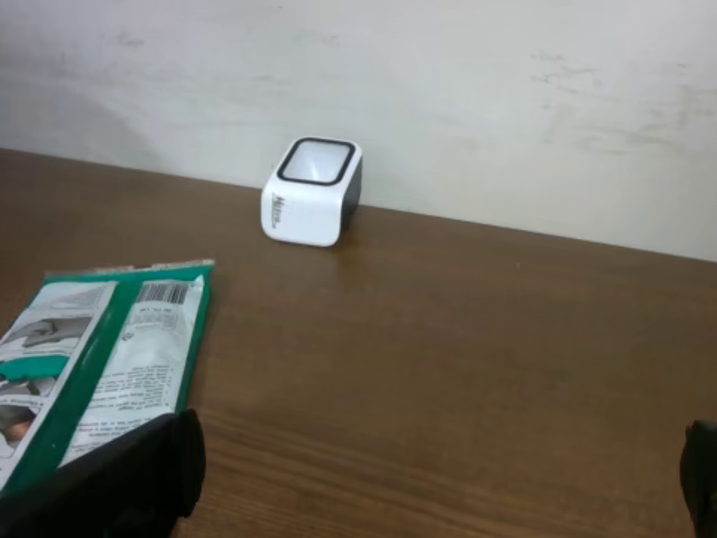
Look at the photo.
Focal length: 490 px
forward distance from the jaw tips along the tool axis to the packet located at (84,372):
181 millimeters
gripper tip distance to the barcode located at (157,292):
381 millimeters
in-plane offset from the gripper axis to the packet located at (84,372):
left by 225 millimeters / down by 120 millimeters
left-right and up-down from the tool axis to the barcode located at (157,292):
left by 229 millimeters / down by 114 millimeters
